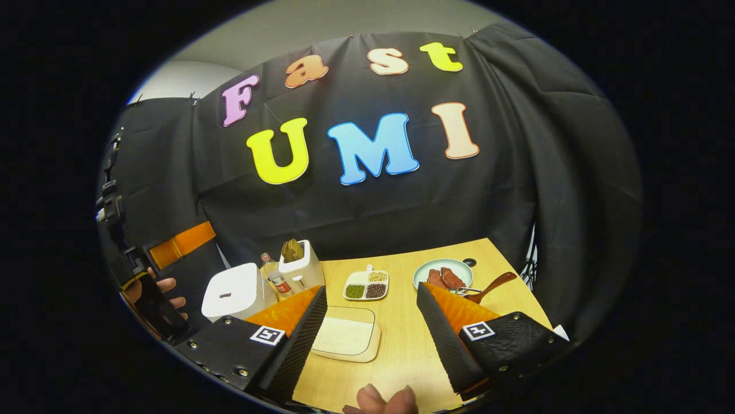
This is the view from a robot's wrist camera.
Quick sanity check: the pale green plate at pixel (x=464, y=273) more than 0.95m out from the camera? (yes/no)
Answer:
No
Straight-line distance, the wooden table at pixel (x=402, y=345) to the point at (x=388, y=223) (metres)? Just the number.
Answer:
0.590
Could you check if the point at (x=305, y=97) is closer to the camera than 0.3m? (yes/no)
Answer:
No
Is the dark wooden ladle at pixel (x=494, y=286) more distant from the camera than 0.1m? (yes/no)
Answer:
Yes
